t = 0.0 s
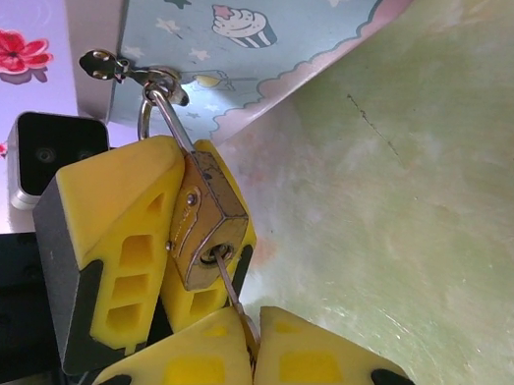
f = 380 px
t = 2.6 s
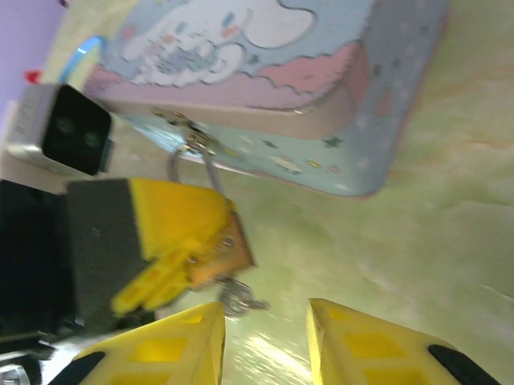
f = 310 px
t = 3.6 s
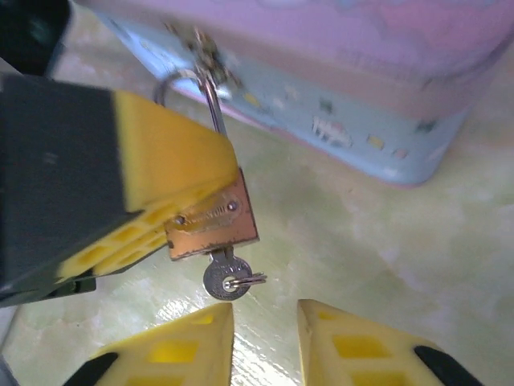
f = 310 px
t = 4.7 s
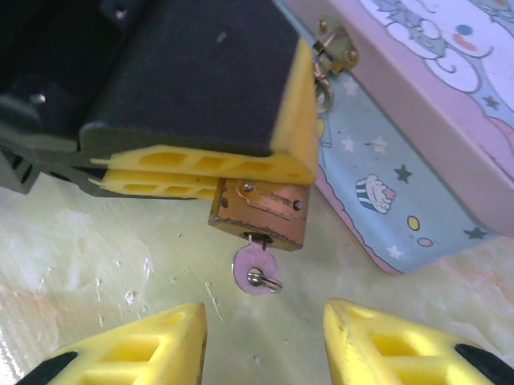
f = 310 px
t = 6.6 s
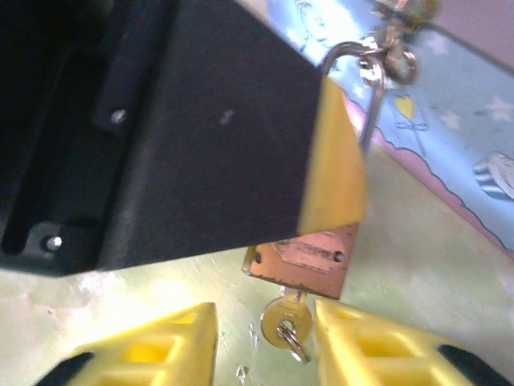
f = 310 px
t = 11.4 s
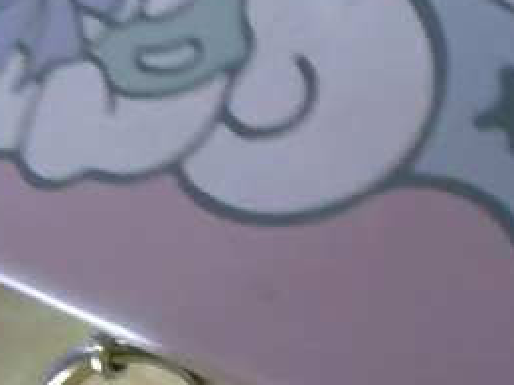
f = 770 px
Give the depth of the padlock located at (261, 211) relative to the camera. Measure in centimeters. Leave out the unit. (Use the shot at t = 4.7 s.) 9.1
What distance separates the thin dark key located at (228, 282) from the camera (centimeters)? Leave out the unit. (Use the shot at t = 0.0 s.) 10.1
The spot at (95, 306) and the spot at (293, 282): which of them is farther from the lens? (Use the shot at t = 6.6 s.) spot at (95, 306)
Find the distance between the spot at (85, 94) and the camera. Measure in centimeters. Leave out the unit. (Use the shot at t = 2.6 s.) 18.7
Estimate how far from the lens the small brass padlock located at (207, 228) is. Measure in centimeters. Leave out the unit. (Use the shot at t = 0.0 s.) 9.4
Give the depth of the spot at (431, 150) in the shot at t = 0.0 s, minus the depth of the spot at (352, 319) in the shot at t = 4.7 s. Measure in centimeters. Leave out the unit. 4.9
